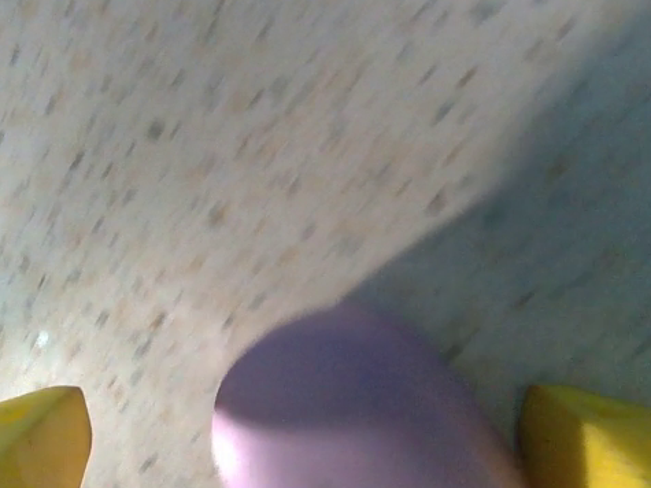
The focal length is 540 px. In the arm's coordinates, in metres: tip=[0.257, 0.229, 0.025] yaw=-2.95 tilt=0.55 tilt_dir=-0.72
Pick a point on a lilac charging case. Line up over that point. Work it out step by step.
Lilac charging case: at (362, 428)
Going straight down, the gripper lands at: (303, 414)
Offset right in the picture ≈ 0.014 m
Offset up in the picture ≈ 0.004 m
Picture right, in the arm's axes = (cos(yaw), sin(yaw)) = (cos(-2.95), sin(-2.95)) = (-0.982, -0.190)
Picture up, in the arm's axes = (-sin(yaw), cos(yaw)) = (0.190, -0.982)
Move = offset right · picture right + offset up · picture up = 0.014 · (-0.982, -0.190) + 0.004 · (0.190, -0.982) = (-0.013, -0.007) m
Goal = tip + move = (0.257, 0.229) + (-0.013, -0.007) = (0.244, 0.222) m
Distance to move = √((-0.013)² + (-0.007)²) = 0.015 m
Lined up before the move (within 0.02 m)? 0.015 < 0.02, so yes
